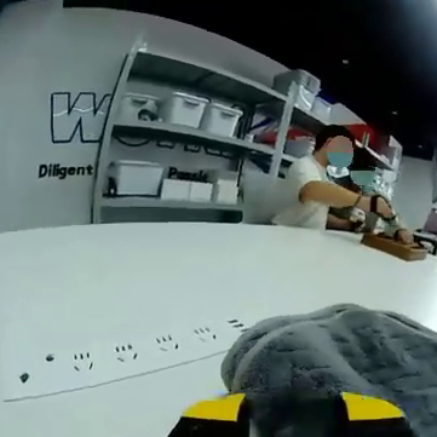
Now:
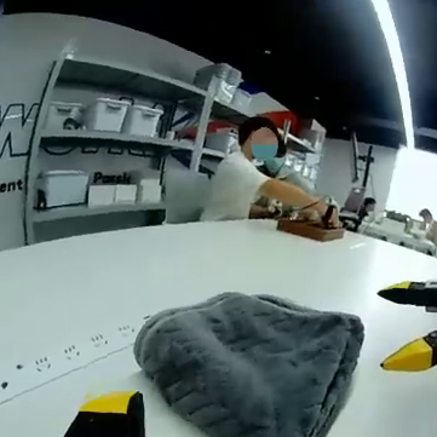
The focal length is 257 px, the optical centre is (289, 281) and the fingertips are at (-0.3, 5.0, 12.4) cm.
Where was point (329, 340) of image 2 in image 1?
out of view
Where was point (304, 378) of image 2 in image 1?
out of view
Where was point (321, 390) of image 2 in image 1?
out of view
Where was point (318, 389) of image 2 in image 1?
out of view
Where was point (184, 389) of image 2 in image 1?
[307, 436]
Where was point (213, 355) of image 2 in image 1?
[354, 389]
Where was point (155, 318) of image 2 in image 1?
[261, 328]
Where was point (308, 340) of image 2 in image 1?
out of view
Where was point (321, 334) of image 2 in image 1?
out of view
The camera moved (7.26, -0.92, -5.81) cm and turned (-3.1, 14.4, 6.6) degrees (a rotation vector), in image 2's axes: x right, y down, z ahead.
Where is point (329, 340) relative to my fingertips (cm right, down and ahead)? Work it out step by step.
Same point in image 1: out of view, so can't triangulate
Depth by eye ≈ 24.5 cm
Right of the camera = (x - centre x) * depth / focal length = (329 - 289) * 24.5 / 257 = 3.8 cm
Down from the camera = (y - centre y) * depth / focal length = (340 - 281) * 24.5 / 257 = 5.6 cm
From the fingertips = (right, down, depth) - fingertips = (3.8, 5.6, 24.5) - (-0.3, 5.0, 12.4) = (4.1, 0.6, 12.1) cm
Between the fingers? no
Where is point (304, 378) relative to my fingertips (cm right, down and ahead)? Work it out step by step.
Same point in image 1: out of view, so can't triangulate
Depth by eye ≈ 20.1 cm
Right of the camera ≈ 1.2 cm
Down from the camera ≈ 7.9 cm
From the fingertips = (right, down, depth) - fingertips = (1.2, 7.9, 20.1) - (-0.3, 5.0, 12.4) = (1.5, 2.9, 7.7) cm
Between the fingers? no
